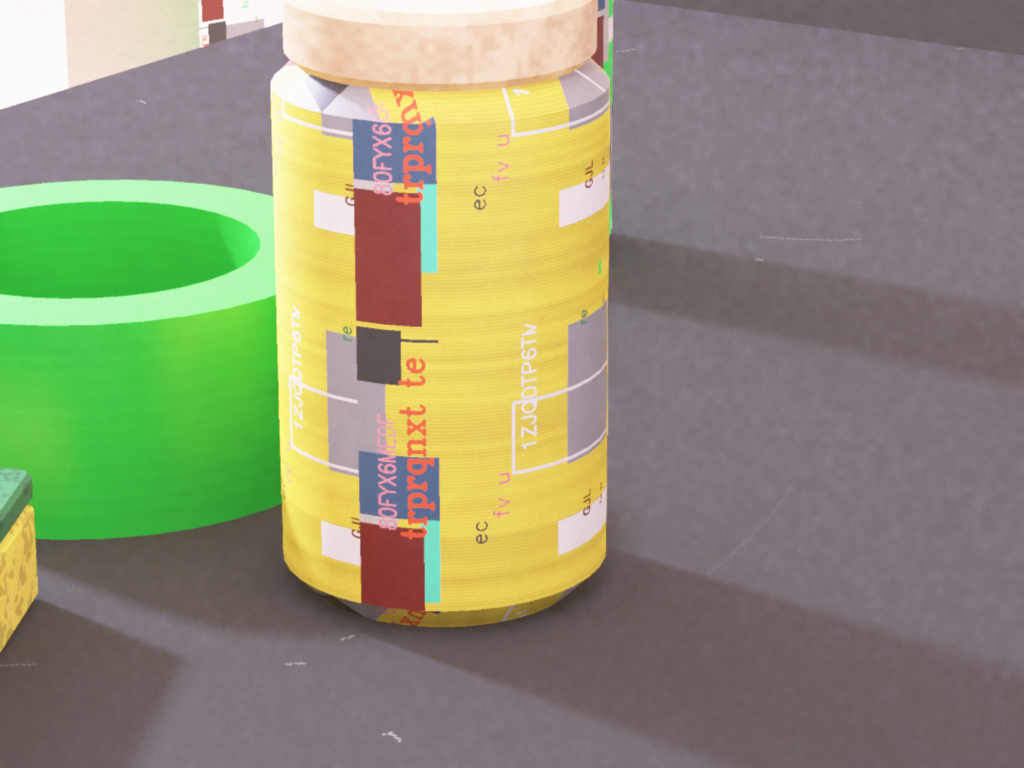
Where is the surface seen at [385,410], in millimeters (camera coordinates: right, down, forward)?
(-24, 5, 628)

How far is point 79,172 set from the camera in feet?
3.180

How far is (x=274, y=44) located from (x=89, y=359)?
1.513ft

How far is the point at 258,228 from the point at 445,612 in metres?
0.138

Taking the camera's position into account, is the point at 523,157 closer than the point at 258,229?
Yes

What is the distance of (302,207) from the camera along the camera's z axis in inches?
24.66

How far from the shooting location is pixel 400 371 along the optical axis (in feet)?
2.049

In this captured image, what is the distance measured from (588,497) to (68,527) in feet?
0.385

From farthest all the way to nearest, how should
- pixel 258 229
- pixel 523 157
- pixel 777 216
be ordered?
pixel 777 216
pixel 258 229
pixel 523 157

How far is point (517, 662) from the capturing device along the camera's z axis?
631 millimetres

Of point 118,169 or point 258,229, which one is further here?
point 118,169

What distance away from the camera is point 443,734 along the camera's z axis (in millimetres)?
601

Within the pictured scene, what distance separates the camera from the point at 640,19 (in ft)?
3.812

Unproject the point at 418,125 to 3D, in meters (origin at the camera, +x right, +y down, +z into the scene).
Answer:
(-0.018, -0.048, 0.608)

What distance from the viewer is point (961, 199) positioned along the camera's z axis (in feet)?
3.084

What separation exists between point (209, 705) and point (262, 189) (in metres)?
0.359

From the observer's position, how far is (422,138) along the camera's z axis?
608 millimetres
